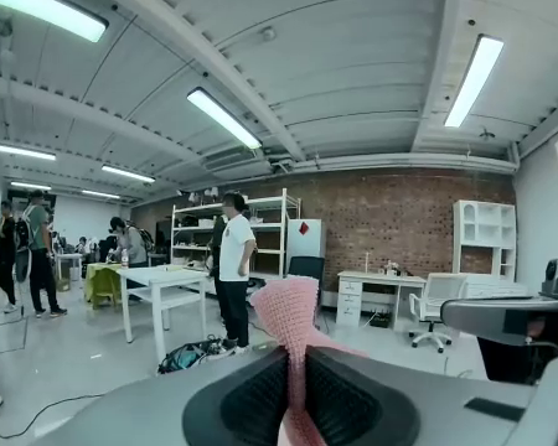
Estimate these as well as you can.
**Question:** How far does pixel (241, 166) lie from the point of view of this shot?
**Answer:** Pixel (241, 166) sits about 3529 mm away.

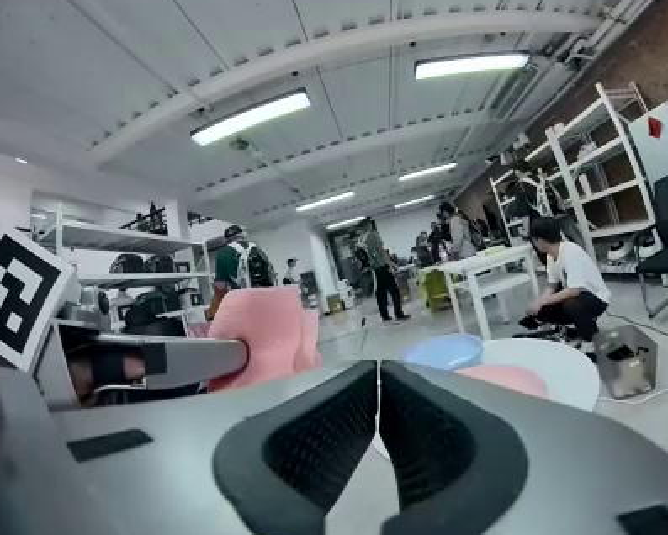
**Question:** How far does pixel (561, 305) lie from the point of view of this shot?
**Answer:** Pixel (561, 305) sits about 1243 mm away.

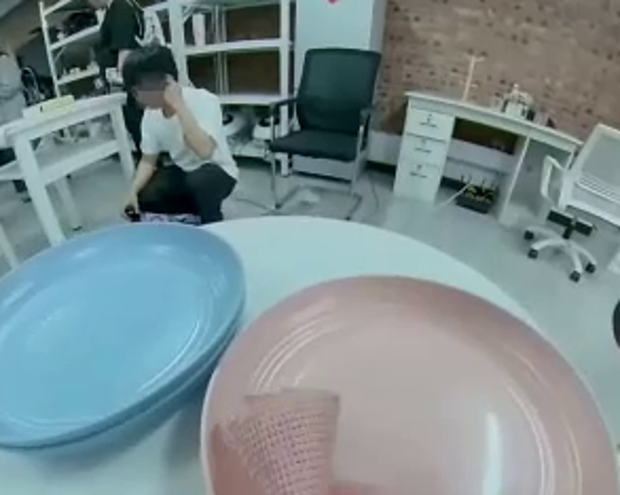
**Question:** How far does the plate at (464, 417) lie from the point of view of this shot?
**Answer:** The plate at (464, 417) sits about 192 mm away.

